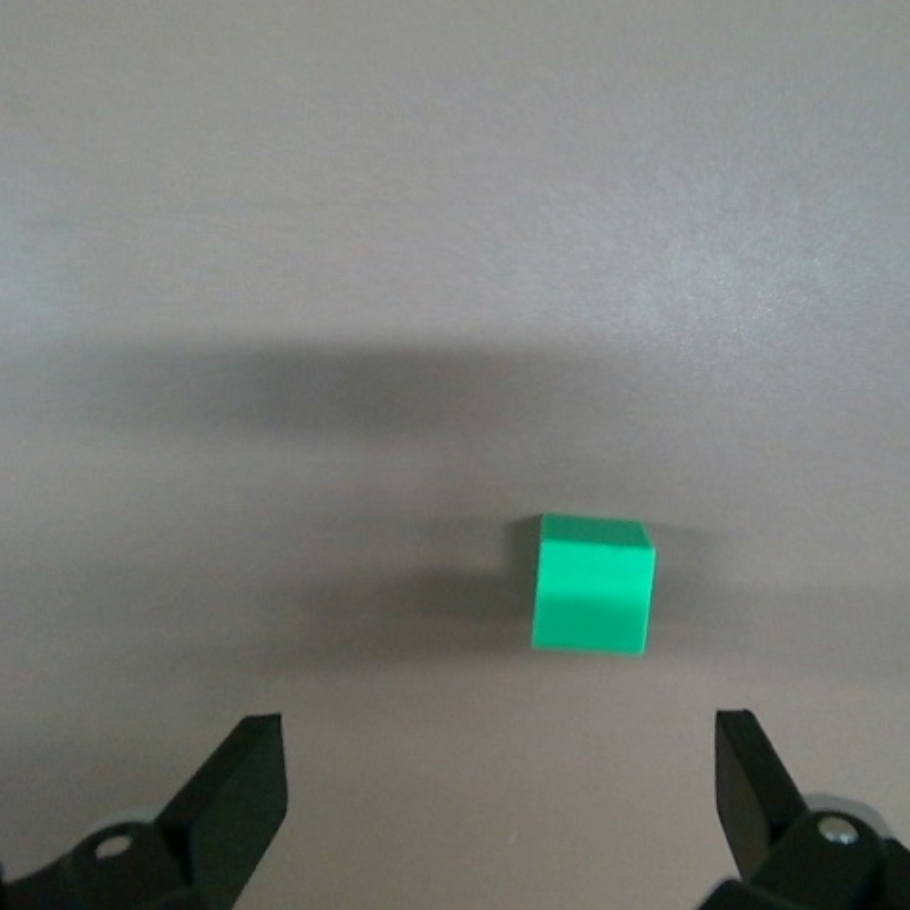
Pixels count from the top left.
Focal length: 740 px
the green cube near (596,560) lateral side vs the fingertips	right
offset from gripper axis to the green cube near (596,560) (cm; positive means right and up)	[2.6, 2.2]
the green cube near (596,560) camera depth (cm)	22.3
